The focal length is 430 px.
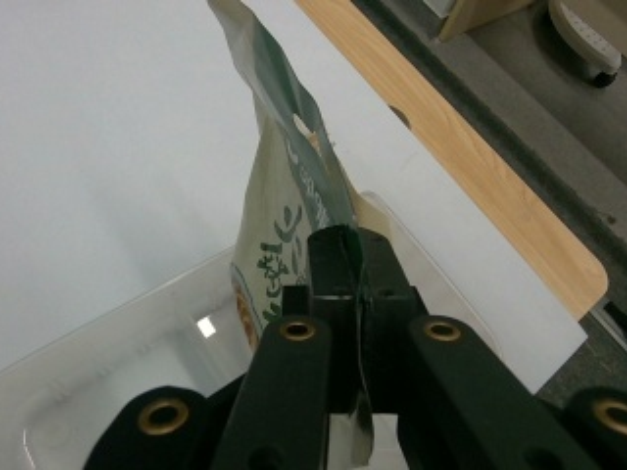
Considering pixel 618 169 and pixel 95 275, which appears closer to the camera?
pixel 95 275

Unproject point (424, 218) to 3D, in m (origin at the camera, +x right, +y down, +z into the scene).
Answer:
(0.092, -0.014, 0.357)

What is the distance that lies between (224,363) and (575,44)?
1.821 meters

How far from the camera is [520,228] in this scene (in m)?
0.404

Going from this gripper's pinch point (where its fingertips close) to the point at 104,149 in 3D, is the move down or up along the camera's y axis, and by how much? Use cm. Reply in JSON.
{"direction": "up", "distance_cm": 7.1}

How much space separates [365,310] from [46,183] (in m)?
0.297

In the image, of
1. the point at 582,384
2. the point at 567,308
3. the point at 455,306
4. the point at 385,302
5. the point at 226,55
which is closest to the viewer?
the point at 385,302

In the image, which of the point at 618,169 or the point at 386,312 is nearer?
the point at 386,312

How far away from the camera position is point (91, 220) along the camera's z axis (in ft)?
0.953

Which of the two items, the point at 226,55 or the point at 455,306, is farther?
the point at 226,55

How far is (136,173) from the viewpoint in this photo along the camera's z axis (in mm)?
315

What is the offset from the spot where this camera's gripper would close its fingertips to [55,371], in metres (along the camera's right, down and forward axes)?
(-0.146, 0.067, 0.114)

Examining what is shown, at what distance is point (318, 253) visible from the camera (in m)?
0.098

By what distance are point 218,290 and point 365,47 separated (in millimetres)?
331

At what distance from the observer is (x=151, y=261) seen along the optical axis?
0.287 meters

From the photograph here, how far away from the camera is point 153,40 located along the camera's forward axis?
379 millimetres

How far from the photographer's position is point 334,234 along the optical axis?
0.112m

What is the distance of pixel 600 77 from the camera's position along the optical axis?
157.2 cm

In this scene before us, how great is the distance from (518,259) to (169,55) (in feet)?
1.154

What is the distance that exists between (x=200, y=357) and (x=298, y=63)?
284 millimetres

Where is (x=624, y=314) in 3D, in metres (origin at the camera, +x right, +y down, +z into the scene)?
(0.814, 0.208, 1.120)

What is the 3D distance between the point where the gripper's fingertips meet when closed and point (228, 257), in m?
0.150

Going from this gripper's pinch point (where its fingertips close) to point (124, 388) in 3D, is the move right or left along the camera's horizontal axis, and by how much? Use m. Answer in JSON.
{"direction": "left", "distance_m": 0.119}

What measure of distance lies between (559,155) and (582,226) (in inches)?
10.08

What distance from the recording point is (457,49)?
4.935ft

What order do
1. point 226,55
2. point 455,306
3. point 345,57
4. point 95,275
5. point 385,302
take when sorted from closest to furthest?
point 385,302
point 455,306
point 95,275
point 226,55
point 345,57

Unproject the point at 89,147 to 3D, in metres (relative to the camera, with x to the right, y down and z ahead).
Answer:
(-0.168, -0.065, 0.315)
